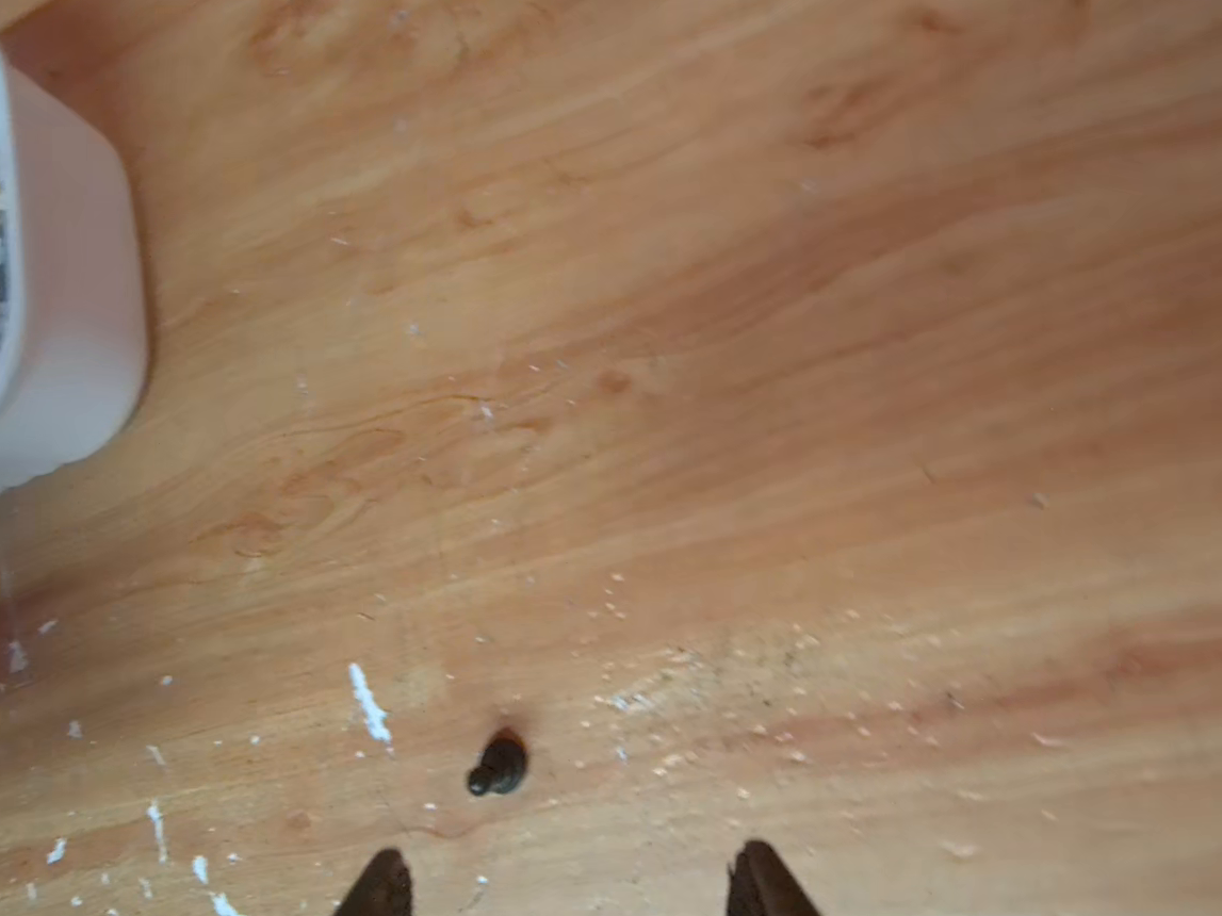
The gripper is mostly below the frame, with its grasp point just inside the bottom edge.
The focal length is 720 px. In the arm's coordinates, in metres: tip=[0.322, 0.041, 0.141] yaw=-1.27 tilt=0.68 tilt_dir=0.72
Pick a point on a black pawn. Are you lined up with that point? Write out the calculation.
Black pawn: pixel (502, 766)
Spot straight below the gripper: (713, 723)
Gap right in the image ~ -0.064 m
Gap up in the image ~ -0.015 m
Image right, in the arm's axes = (cos(yaw), sin(yaw)) = (cos(-1.27), sin(-1.27)) = (0.296, -0.955)
Image up, in the arm's axes = (-sin(yaw), cos(yaw)) = (0.955, 0.296)
Move = gap right * image right + gap up * image up = -0.064 * (0.296, -0.955) + (-0.015) * (0.955, 0.296) = (-0.033, 0.057) m
New position = tip + move = (0.322, 0.041) + (-0.033, 0.057) = (0.289, 0.098) m
Distance to move = sqrt((-0.033)**2 + 0.057**2) = 0.066 m
Lined up (within 0.02 m)? 0.066 >= 0.02, so no
